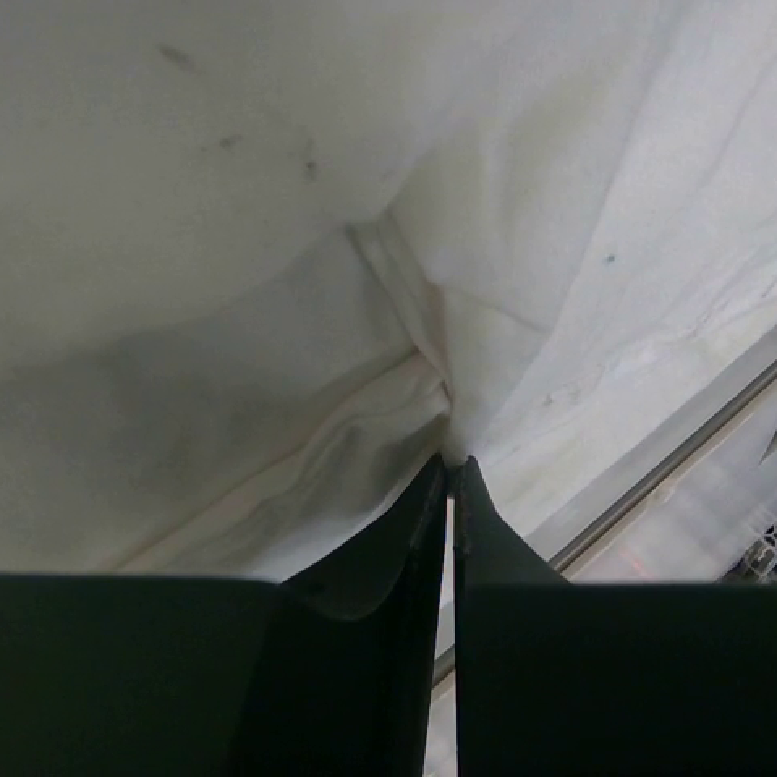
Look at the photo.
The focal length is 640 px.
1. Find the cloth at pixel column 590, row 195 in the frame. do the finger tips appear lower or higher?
Lower.
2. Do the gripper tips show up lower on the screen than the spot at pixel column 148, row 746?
No.
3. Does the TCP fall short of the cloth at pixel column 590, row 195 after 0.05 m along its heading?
No.
